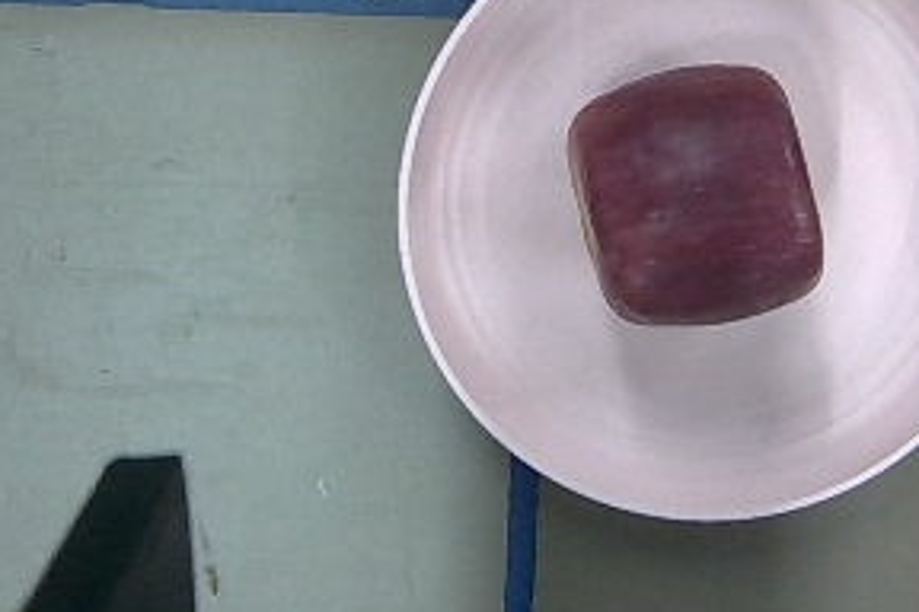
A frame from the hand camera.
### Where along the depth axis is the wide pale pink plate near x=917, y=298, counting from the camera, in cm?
about 47.6cm

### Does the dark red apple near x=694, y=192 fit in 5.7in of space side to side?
yes

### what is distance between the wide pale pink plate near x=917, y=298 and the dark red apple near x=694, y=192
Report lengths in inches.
about 4.7in

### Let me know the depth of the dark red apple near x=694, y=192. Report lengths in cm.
about 39.6cm

